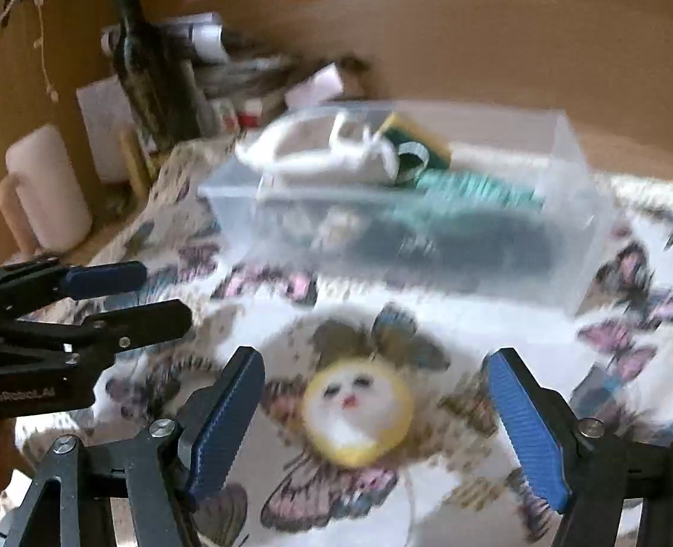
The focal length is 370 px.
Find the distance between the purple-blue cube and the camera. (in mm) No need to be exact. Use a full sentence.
I can't tell, because I don't see any purple-blue cube.
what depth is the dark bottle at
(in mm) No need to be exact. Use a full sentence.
By my estimate, the dark bottle is 305 mm from the camera.
